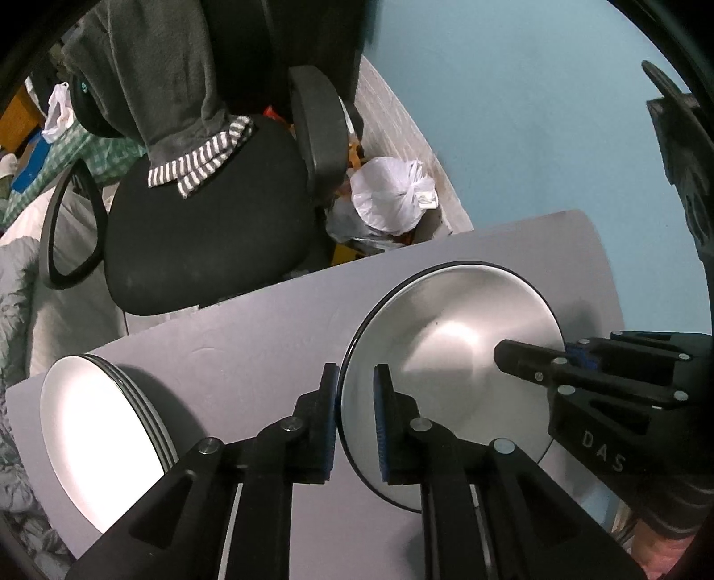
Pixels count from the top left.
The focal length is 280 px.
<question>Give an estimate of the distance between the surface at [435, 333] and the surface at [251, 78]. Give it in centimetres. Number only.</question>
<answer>85.3</answer>
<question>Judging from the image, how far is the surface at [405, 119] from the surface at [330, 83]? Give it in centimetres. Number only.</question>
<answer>36.5</answer>
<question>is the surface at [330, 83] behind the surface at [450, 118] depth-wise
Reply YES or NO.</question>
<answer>NO.</answer>
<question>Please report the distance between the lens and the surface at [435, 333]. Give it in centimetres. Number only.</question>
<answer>13.8</answer>
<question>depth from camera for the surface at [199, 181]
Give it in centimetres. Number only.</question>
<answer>41.9</answer>
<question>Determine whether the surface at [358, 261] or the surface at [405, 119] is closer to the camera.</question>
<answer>surface at [358, 261]</answer>
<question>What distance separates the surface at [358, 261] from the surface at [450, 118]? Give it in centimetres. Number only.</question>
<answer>45.8</answer>
